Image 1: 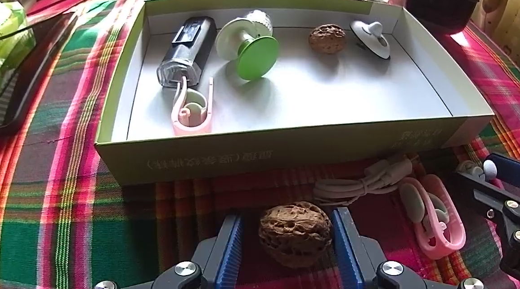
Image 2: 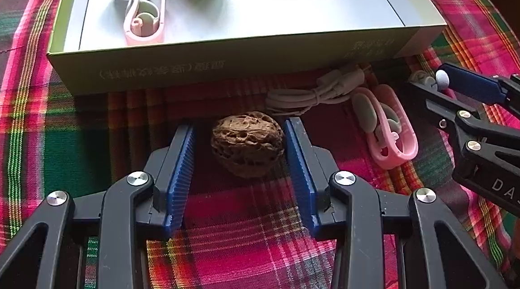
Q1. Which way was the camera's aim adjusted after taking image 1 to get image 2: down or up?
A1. Down.

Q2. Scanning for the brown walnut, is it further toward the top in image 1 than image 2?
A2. No.

